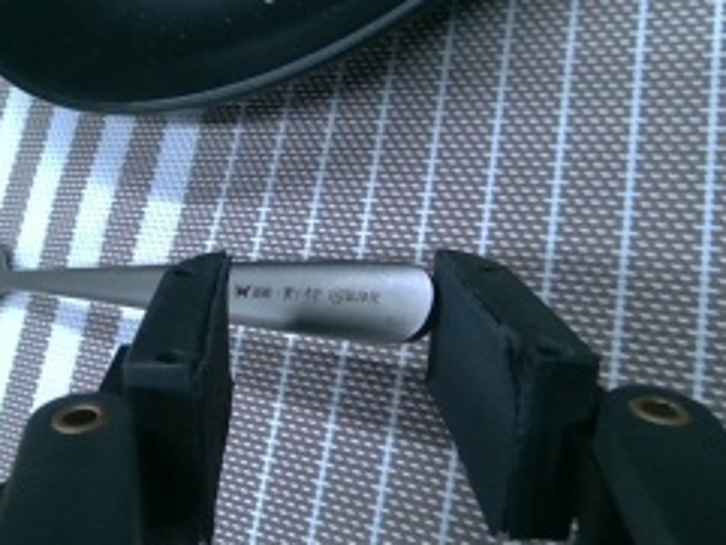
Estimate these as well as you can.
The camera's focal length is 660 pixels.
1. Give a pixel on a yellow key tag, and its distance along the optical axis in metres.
No yellow key tag in view
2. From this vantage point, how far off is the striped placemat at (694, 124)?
0.128 m
